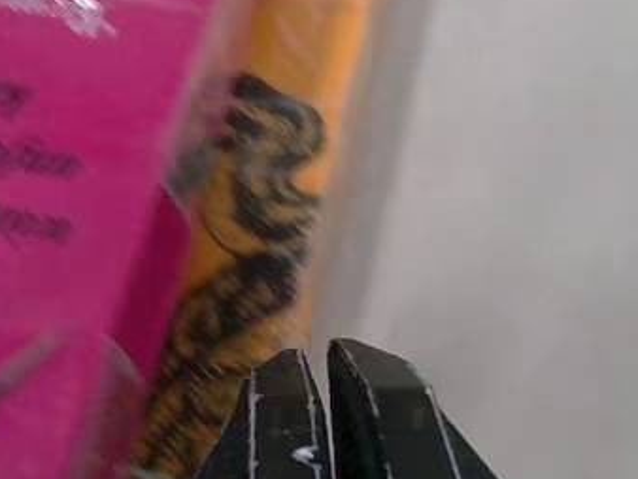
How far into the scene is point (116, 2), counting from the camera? Close to 102 mm.
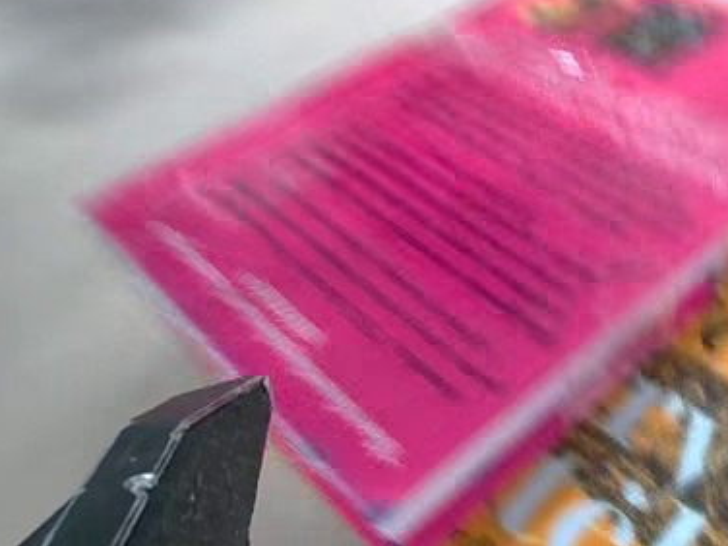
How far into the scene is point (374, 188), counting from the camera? Close to 253 mm.
